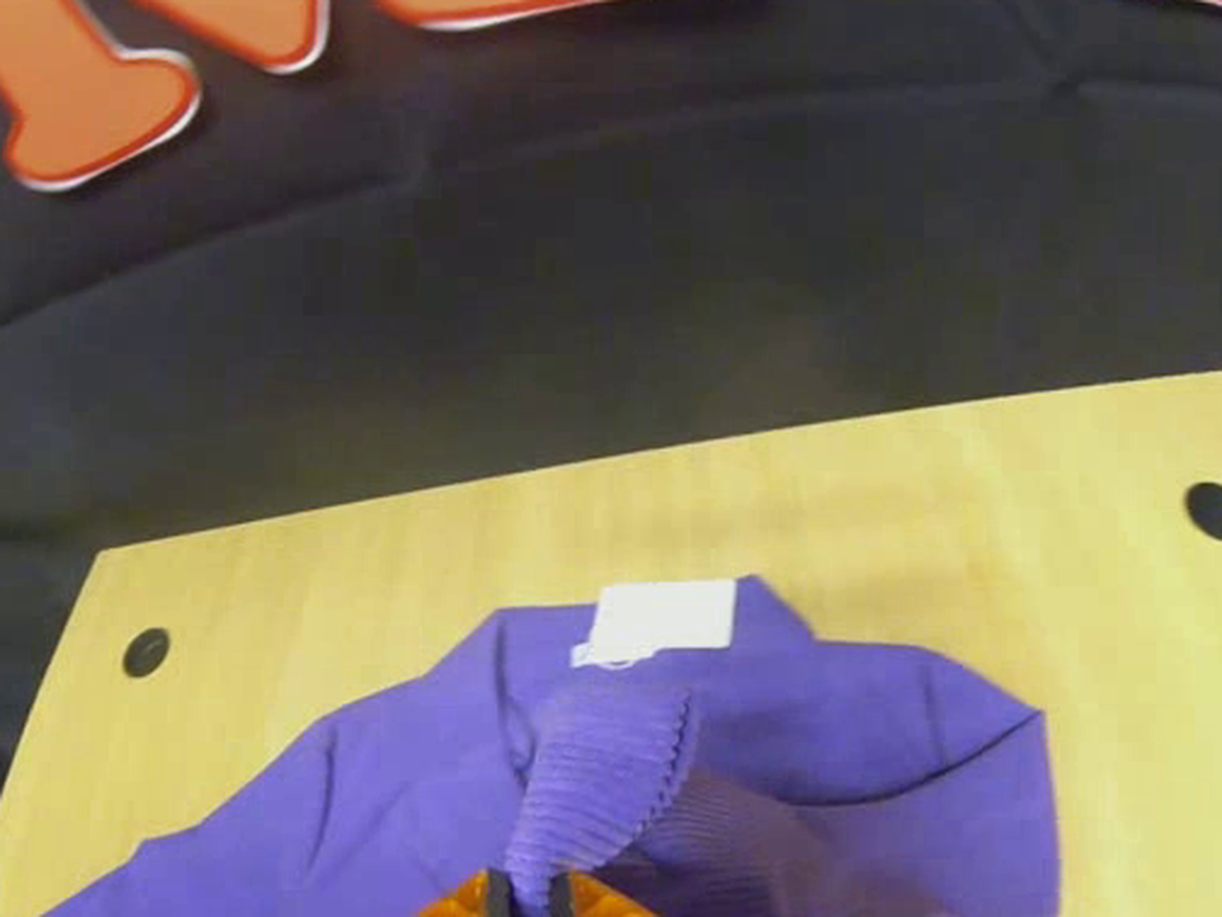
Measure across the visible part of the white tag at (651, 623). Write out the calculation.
Physical span ~ 8.7 cm
Edge pixels: (593, 626), (734, 619)
Span in the image = sqrt((734 - 593)**2 + (626 - 619)**2) = 141 px
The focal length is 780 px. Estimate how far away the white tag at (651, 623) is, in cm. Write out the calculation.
Depth = focal length * physical span / span in the image = 780 * 8.7 / 141 = 48.1 cm
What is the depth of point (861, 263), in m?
0.367
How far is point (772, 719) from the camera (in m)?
0.405
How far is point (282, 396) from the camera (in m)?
0.500
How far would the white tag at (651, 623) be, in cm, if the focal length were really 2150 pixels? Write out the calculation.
Depth = focal length * physical span / span in the image = 2150 * 8.7 / 141 = 132.7 cm
